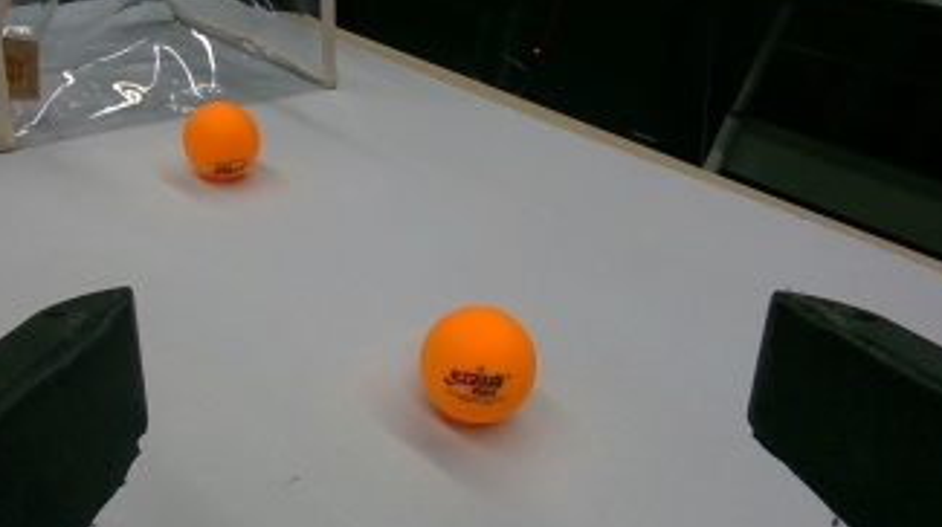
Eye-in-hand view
Is a rightward sweep from the image centre the one that risks meeting the orange ball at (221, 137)?
Answer:
no
To centre the orange ball in the photo, should the orange ball be slid right or left, as seen from the camera?
Answer:
right
